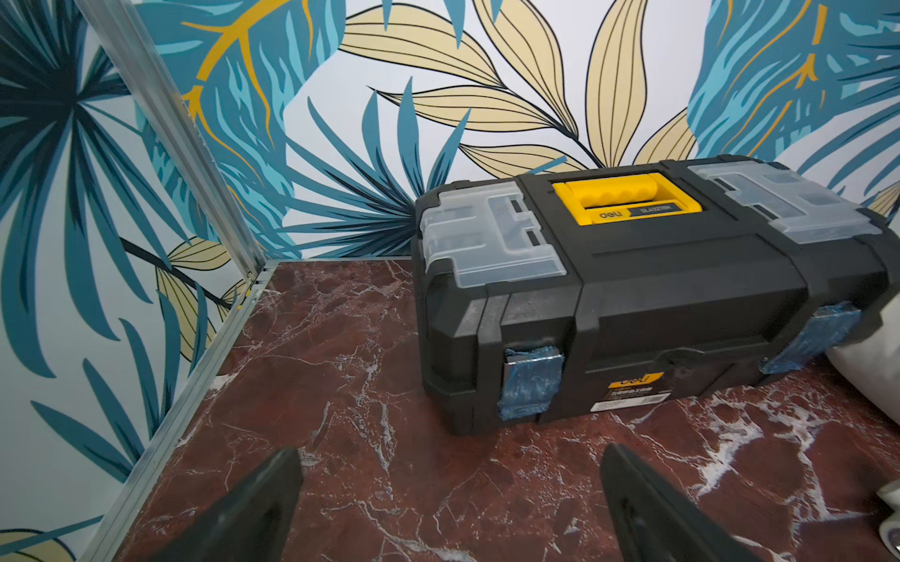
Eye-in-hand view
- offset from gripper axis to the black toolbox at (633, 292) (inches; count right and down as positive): (5, 1)
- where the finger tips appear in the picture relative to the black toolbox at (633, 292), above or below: below
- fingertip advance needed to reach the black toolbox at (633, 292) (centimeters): 14
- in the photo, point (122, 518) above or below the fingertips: below
